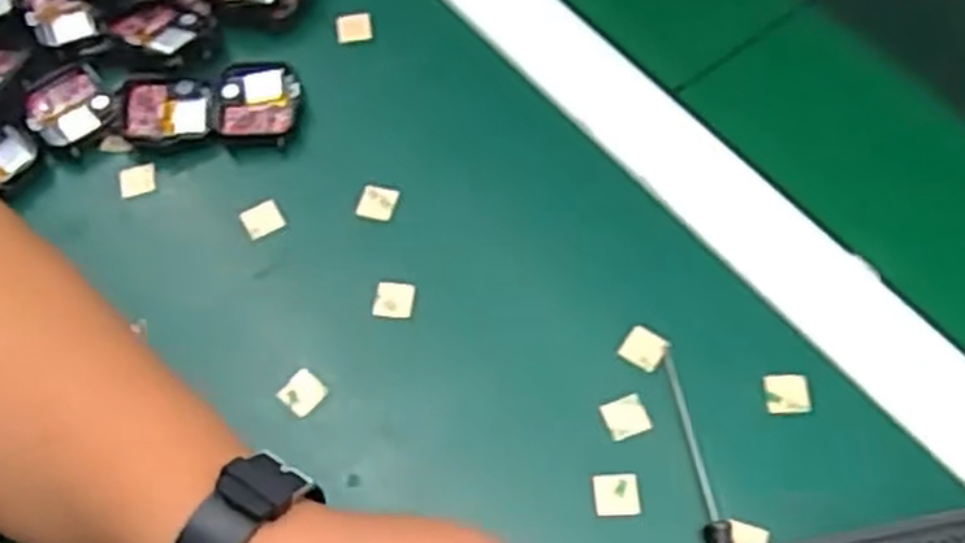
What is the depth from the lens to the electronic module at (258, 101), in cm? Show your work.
Edges: (214, 101), (302, 101)
Actual size parallel to the image plane ≈ 4.1 cm
Size in pixels = 302 − 214 = 88 px
Focal length ≈ 1020 px
Depth = focal length × actual size ÷ size in pixels = 1020 × 4.1 ÷ 88 = 47.5 cm
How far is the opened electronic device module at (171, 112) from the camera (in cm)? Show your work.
Edges: (120, 112), (211, 112)
Actual size parallel to the image plane ≈ 4.3 cm
Size in pixels = 211 − 120 = 91 px
Depth = focal length × actual size ÷ size in pixels = 1020 × 4.3 ÷ 91 = 48.2 cm
